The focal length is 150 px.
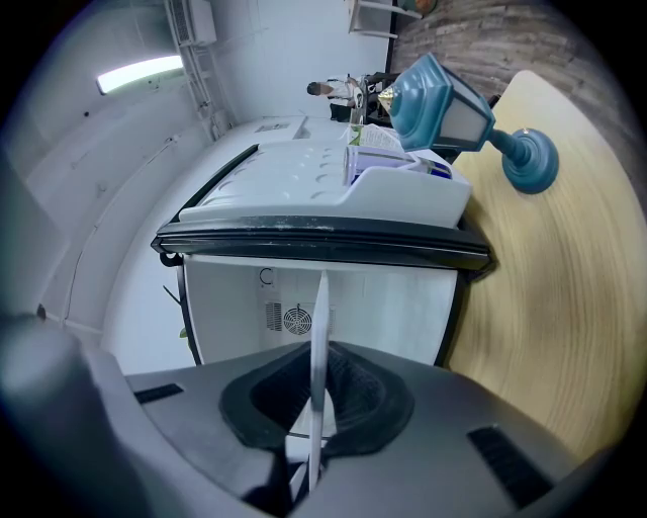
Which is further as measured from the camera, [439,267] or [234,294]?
[234,294]

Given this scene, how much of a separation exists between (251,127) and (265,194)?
10.349 feet

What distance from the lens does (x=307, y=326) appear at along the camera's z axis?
16.33 inches

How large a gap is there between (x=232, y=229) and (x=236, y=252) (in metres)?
0.031

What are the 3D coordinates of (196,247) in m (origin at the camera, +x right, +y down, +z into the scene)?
(-0.157, -0.019, 0.157)

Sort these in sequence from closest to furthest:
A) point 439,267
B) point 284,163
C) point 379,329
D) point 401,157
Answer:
point 401,157 → point 439,267 → point 284,163 → point 379,329

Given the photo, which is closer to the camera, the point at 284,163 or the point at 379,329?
the point at 284,163

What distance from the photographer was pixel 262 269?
1.349 feet

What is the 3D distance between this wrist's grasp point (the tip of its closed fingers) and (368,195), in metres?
0.124

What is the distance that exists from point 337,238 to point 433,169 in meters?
0.125

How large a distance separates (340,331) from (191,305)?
1.180ft

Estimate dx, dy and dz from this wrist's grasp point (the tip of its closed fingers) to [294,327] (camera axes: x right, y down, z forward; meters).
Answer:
(-0.076, 0.136, 0.313)

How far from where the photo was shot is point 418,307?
0.226 m

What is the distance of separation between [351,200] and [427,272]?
0.424ft

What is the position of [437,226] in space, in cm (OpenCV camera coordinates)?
(11.8, -3.8, 13.5)

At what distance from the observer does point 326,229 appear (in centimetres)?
13.4

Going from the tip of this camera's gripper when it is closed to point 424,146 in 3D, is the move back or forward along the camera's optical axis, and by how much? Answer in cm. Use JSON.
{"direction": "back", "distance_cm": 3.2}

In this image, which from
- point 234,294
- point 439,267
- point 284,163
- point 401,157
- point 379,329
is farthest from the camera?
point 379,329

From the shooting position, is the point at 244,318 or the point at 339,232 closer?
the point at 339,232

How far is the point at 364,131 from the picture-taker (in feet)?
0.721

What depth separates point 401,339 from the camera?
0.889 ft

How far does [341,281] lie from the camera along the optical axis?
15.60 inches

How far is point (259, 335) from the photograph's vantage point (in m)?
0.431

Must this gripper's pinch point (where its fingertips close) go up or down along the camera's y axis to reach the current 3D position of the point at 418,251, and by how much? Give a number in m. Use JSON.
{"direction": "up", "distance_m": 0.064}

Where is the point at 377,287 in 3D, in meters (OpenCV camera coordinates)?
(0.140, 0.066, 0.380)

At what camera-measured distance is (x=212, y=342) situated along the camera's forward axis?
0.809 ft

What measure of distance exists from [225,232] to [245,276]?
0.812 ft
